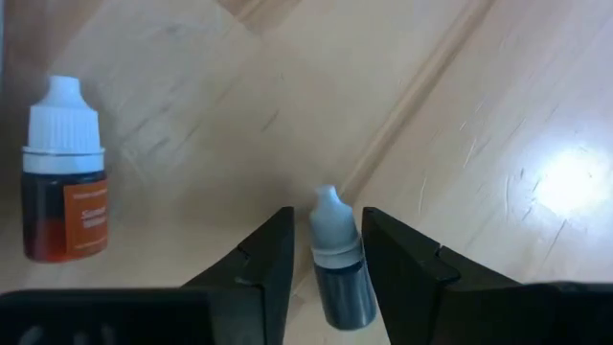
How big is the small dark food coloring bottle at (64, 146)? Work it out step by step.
Physical size ≈ 4.9 cm
Edge pixels: (64, 77), (64, 261)
Apparent size = 261 - 77 = 184 px
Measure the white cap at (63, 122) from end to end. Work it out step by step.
Physical size ≈ 2.6 cm
Edge pixels: (63, 76), (63, 173)
Apparent size = 173 - 76 = 97 px
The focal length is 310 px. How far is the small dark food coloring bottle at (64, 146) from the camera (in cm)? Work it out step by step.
Depth = focal length × physical size / apparent size = 310 × 4.9 / 184 = 8.3 cm
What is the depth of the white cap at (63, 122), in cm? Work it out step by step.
Depth = focal length × physical size / apparent size = 310 × 2.6 / 97 = 8.3 cm
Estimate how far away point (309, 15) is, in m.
0.10
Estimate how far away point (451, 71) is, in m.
0.12
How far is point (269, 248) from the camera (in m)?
0.07
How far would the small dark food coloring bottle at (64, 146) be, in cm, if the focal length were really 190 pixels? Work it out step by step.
Depth = focal length × physical size / apparent size = 190 × 4.9 / 184 = 5.1 cm
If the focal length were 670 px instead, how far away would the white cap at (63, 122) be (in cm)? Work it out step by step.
Depth = focal length × physical size / apparent size = 670 × 2.6 / 97 = 18.0 cm
